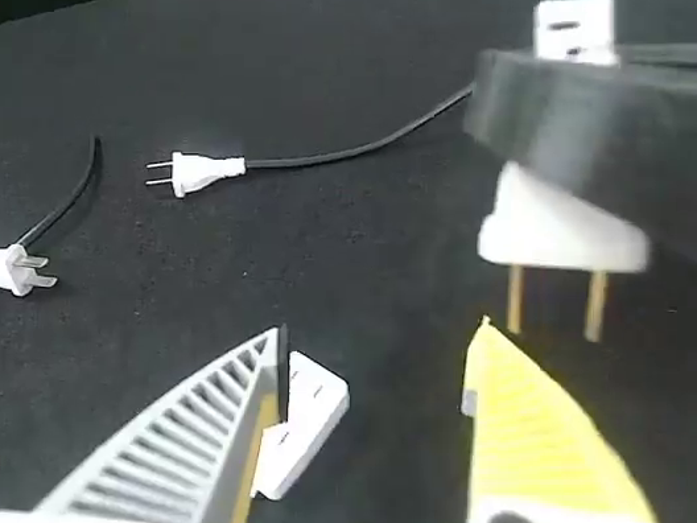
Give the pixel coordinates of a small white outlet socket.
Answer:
[301,423]

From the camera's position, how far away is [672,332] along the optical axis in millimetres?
256

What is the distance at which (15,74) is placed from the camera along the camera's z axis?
1.183 ft

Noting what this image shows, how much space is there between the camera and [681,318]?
0.26 metres

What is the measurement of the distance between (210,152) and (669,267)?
0.751ft

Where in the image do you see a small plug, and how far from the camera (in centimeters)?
(13, 268), 24.1 centimeters

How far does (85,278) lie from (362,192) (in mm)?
134

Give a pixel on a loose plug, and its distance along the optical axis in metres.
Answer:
(203, 173), 0.288 metres

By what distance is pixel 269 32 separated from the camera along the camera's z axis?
38.2cm

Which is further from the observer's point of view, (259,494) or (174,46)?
(174,46)

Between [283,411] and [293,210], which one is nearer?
[283,411]

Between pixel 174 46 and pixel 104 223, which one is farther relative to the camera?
pixel 174 46

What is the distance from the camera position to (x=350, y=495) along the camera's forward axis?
0.21 m

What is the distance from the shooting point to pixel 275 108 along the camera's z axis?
1.108 feet

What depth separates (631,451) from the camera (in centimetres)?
22.8

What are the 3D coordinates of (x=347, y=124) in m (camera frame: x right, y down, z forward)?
(0.000, -0.076, 0.331)

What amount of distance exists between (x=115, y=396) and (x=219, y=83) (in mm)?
201

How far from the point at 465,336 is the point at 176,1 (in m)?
0.31

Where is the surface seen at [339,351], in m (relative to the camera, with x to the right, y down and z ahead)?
(-0.003, 0.036, 0.239)

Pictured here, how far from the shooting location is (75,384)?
228mm
